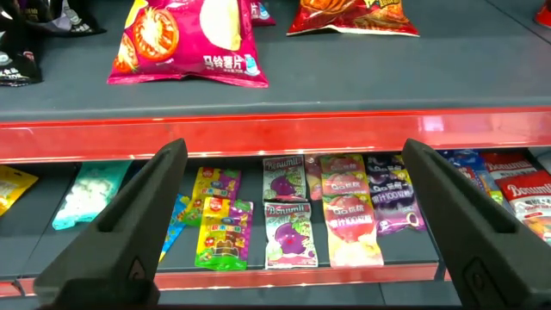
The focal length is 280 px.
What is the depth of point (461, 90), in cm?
28.9
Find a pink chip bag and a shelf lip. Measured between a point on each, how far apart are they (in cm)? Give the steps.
Pink chip bag: at (188, 38), depth ≈ 26.2 cm
Shelf lip: at (245, 134), depth ≈ 26.5 cm
Difference across the image ≈ 10.4 cm
Depth difference = 26.5 - 26.2 = 0.3 cm
Total distance = √(difference across the image² + depth difference²) = √(10.4² + 0.3²) = 10.4 cm
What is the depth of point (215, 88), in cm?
28.9
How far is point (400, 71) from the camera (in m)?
0.312
